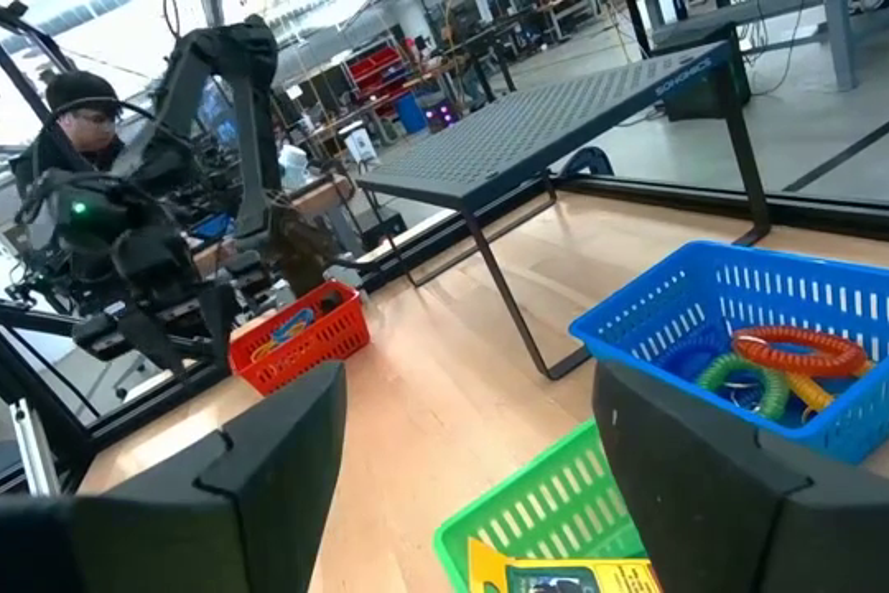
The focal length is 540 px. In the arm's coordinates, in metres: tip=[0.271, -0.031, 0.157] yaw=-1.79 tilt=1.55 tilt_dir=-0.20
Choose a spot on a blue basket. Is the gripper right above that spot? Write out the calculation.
Blue basket: pixel (870, 425)
Spot straight below the gripper: below the picture
Error right in the picture ≈ 0.124 m
Error up in the picture ≈ 0.095 m
Picture right, in the arm's axes = (cos(yaw), sin(yaw)) = (cos(-1.79), sin(-1.79)) = (-0.217, -0.976)
Picture up, in the arm's axes = (-sin(yaw), cos(yaw)) = (0.976, -0.217)
Move = error right × picture right + error up × picture up = 0.124 × (-0.217, -0.976) + 0.095 × (0.976, -0.217) = (0.066, -0.142) m
New position = tip + move = (0.271, -0.031) + (0.066, -0.142) = (0.337, -0.173) m
Length of the move = √(0.066² + (-0.142)²) = 0.157 m
Lined up (within 0.02 m)? 0.157 ≥ 0.02, so no
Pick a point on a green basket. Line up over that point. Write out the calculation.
Green basket: pixel (562, 493)
Spot straight below the gripper: below the picture
Error right in the picture ≈ -0.008 m
Error up in the picture ≈ 0.105 m
Picture right, in the arm's axes = (cos(yaw), sin(yaw)) = (cos(-1.79), sin(-1.79)) = (-0.217, -0.976)
Picture up, in the arm's axes = (-sin(yaw), cos(yaw)) = (0.976, -0.217)
Move = error right × picture right + error up × picture up = -0.008 × (-0.217, -0.976) + 0.105 × (0.976, -0.217) = (0.104, -0.015) m
New position = tip + move = (0.271, -0.031) + (0.104, -0.015) = (0.375, -0.046) m
Length of the move = √(0.104² + (-0.015)²) = 0.105 m
Already lined up (within 0.02 m)? 0.105 ≥ 0.02, so no
